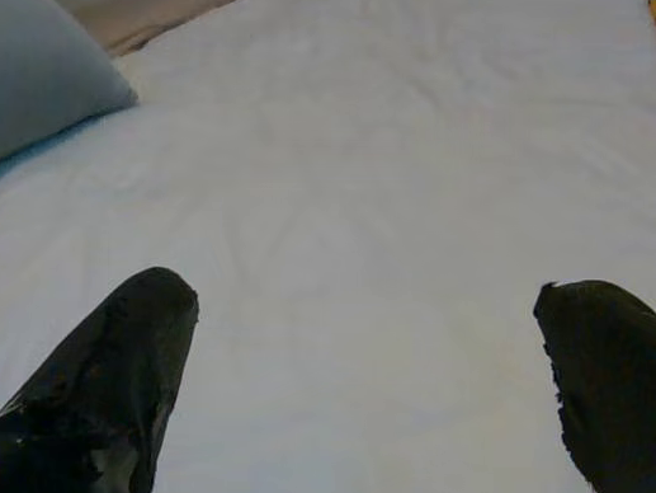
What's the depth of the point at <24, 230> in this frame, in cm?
43 cm
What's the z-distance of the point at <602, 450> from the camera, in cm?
8 cm
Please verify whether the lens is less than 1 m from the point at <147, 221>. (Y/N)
Y
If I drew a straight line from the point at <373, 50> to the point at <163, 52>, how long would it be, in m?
0.31 m
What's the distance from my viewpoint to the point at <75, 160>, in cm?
52 cm
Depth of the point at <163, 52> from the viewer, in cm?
76 cm
